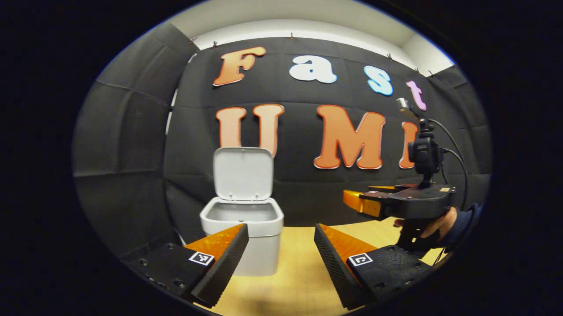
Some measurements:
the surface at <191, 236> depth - 63.5 centimeters
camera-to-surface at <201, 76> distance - 63.4 centimeters
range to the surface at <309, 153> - 62.2 centimeters
